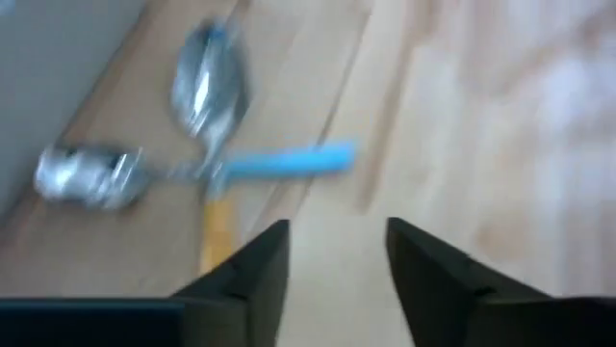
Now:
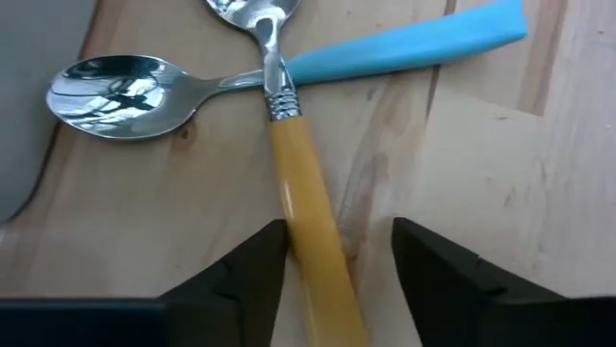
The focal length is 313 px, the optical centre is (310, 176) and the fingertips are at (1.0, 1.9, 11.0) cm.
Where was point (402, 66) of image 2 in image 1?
[291, 172]
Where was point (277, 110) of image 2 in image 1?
[210, 193]
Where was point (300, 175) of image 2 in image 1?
[218, 246]
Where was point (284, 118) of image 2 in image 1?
[213, 201]
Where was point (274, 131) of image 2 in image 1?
[205, 210]
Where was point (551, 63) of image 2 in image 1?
[376, 183]
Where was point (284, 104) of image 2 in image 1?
[216, 190]
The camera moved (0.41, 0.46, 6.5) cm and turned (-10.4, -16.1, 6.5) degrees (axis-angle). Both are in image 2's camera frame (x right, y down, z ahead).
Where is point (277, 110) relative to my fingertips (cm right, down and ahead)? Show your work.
Same point in image 1: (210, 193)
Lens distortion: small
Without the rotation = (210, 193) rotated by (10.4, 16.1, -6.5) degrees = (300, 142)
Shift in y = 142 - 110 = 32 px
Pixels from centre = 142 - 176 = -34 px
Depth = (focal length * move down - pixels from centre * move ahead) / shift = (313 * 0.46 - (-34) * 6.5) / 32 = (143.98 - (-221)) / 32 = 364.98 / 32 = 11.4 cm
Right of the camera = (x - centre x) * depth / focal length = (277 - 310) * 11.4 / 313 = -1.2 cm
Down from the camera = (y - centre y) * depth / focal length = (110 - 176) * 11.4 / 313 = -2.4 cm
Offset = (right, down, depth) - fingertips = (-1.2, -2.4, 11.4) - (1.0, 1.9, 11.0) = (-2.2, -4.3, 0.4) cm
Would the fingertips close on that exact spot? no
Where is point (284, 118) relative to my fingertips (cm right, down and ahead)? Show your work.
Same point in image 1: (213, 201)
Lens distortion: small
Without the rotation = (213, 201) rotated by (10.4, 16.1, -6.5) degrees = (304, 149)
Shift in y = 149 - 118 = 31 px
Pixels from centre = 149 - 176 = -27 px
Depth = (focal length * move down - pixels from centre * move ahead) / shift = (313 * 0.46 - (-27) * 6.5) / 31 = (143.98 - (-175.5)) / 31 = 319.48 / 31 = 10.3 cm
Right of the camera = (x - centre x) * depth / focal length = (284 - 310) * 10.3 / 313 = -0.9 cm
Down from the camera = (y - centre y) * depth / focal length = (118 - 176) * 10.3 / 313 = -1.9 cm
Offset = (right, down, depth) - fingertips = (-0.9, -1.9, 10.3) - (1.0, 1.9, 11.0) = (-1.9, -3.8, -0.7) cm
Would the fingertips close on that exact spot? no
